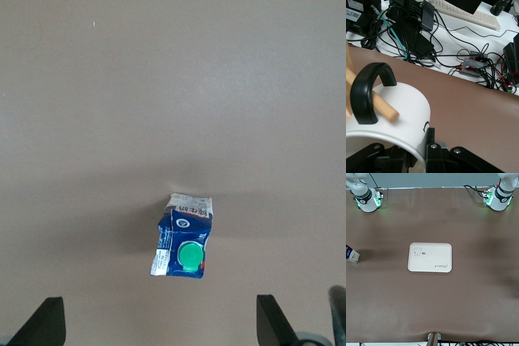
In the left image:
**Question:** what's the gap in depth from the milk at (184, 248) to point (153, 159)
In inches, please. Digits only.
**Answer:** 7.6

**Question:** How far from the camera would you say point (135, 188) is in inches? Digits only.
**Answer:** 23.8

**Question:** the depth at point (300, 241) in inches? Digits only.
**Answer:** 23.6

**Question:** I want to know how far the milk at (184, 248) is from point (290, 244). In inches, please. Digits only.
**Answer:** 11.4

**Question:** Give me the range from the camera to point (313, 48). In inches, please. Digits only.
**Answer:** 21.5

